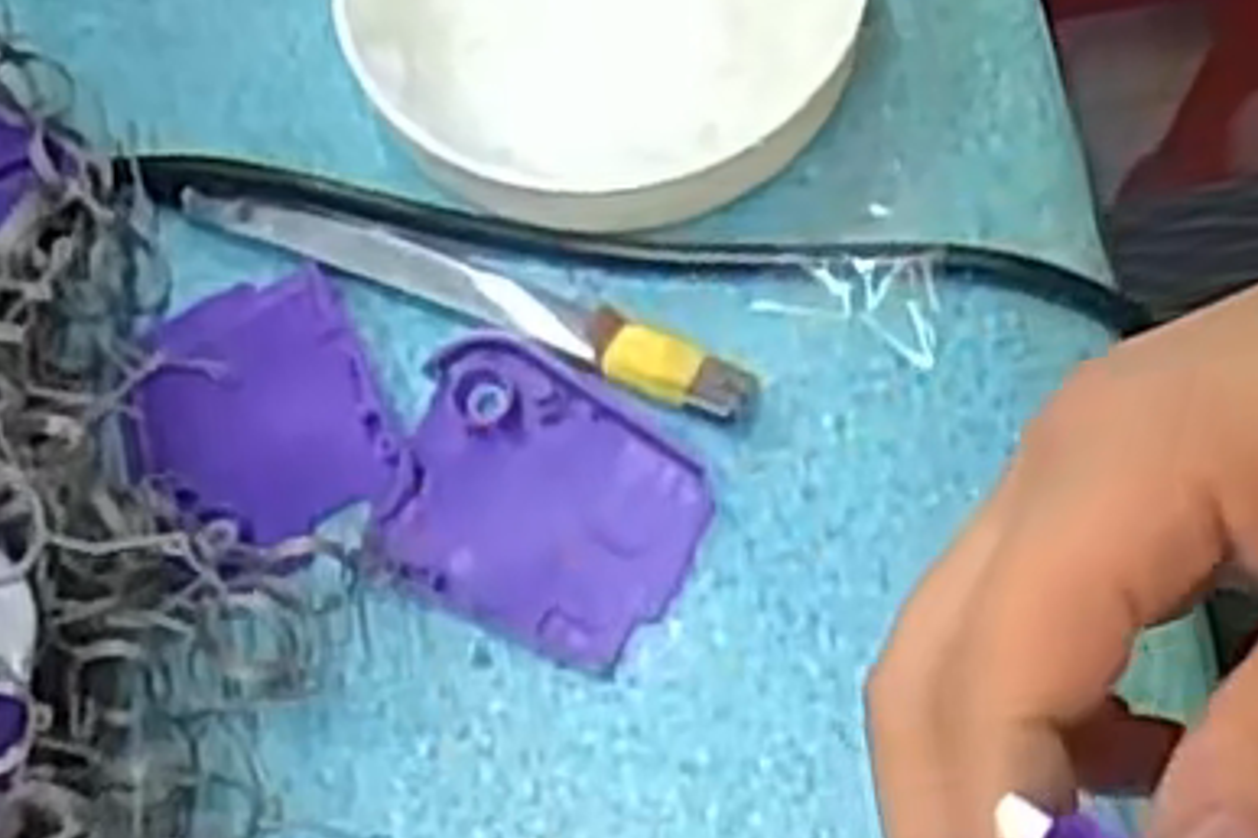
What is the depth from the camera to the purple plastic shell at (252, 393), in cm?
37.0
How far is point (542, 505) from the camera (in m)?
0.35
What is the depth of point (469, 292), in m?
0.37
